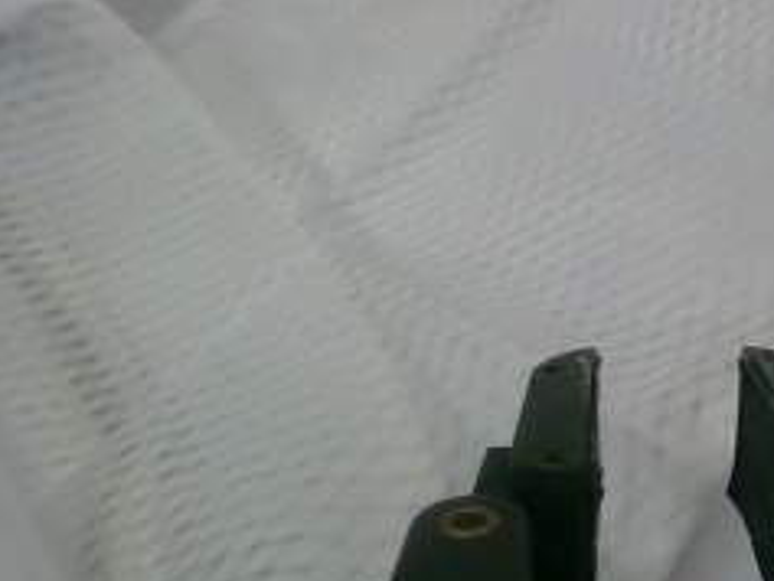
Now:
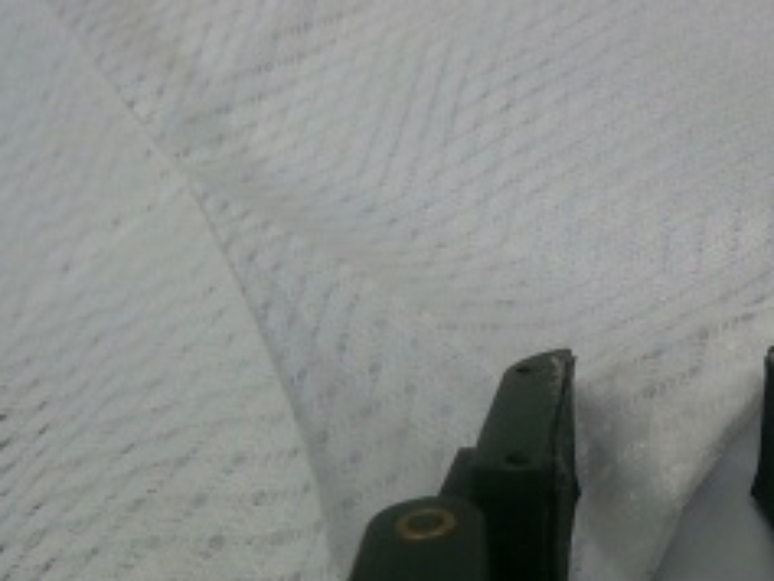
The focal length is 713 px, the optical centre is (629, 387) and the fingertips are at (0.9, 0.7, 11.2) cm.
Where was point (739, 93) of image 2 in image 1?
[750, 195]
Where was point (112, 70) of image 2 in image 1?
[257, 170]
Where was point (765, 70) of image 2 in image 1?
[770, 177]
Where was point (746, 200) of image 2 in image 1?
[756, 273]
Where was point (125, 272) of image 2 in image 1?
[276, 319]
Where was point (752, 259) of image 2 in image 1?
[761, 316]
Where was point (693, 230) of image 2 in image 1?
[716, 294]
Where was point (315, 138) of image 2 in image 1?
[416, 223]
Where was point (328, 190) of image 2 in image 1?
[429, 259]
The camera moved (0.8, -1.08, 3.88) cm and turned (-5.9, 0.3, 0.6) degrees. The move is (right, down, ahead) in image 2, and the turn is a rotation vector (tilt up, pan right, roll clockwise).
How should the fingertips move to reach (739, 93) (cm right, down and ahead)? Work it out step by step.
Same point in image 1: (750, 195)
Lens distortion: small
Corrected for the turn = (750, 195) rotated by (5.9, -0.3, -0.6) degrees = (748, 113)
Shift in y = 113 - 93 = 20 px
Pixels from centre = 113 - 387 = -274 px
Depth = (focal length × move down - pixels from centre × move ahead) / shift = (713 × (-1.08) - (-274) × 3.88) / 20 = (-770.04 - (-1063.12)) / 20 = 293.08 / 20 = 14.7 cm
Right of the camera = (x - centre x) × depth / focal length = (739 - 629) × 14.7 / 713 = 2.3 cm
Down from the camera = (y - centre y) × depth / focal length = (93 - 387) × 14.7 / 713 = -6.1 cm
From the fingertips = (right, down, depth) - fingertips = (2.3, -6.1, 14.7) - (0.9, 0.7, 11.2) = (1.4, -6.8, 3.5) cm
Between the fingers? no
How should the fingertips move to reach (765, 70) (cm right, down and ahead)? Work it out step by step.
Same point in image 1: (770, 177)
Lens distortion: small, but the parallax is too slight for a reliable depth
Depth by eye ≈ 14.0 cm
Right of the camera = (x - centre x) × depth / focal length = (765 - 629) × 14.0 / 713 = 2.7 cm
Down from the camera = (y - centre y) × depth / focal length = (70 - 387) × 14.0 / 713 = -6.2 cm
From the fingertips = (right, down, depth) - fingertips = (2.7, -6.2, 14.0) - (0.9, 0.7, 11.2) = (1.8, -6.9, 2.8) cm
Between the fingers? no
